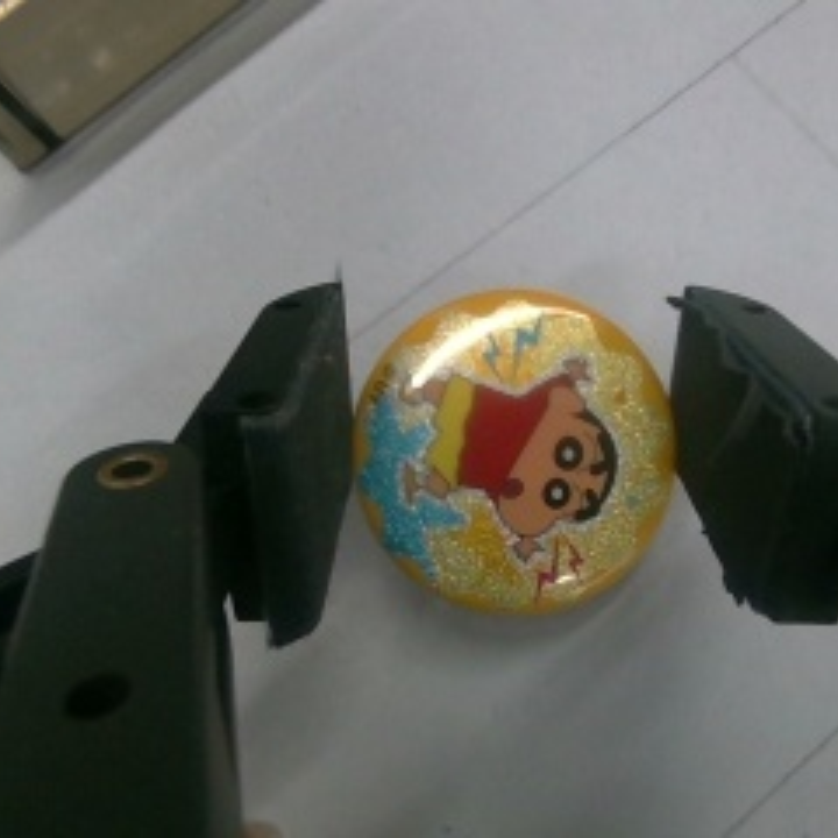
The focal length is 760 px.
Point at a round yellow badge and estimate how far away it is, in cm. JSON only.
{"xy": [515, 445], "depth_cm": 10.0}
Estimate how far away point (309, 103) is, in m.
0.133
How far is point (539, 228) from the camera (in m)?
0.128
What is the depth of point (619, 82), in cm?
13.4
